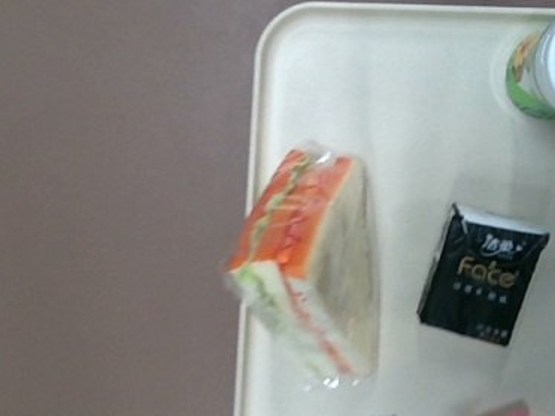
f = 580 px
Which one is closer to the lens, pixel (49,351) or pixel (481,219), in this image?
It's pixel (481,219).
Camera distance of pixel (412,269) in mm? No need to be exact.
Roughly 365mm from the viewpoint.
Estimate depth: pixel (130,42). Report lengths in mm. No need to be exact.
It's roughly 370mm from the lens.
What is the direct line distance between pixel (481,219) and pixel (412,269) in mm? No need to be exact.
Close to 55mm.
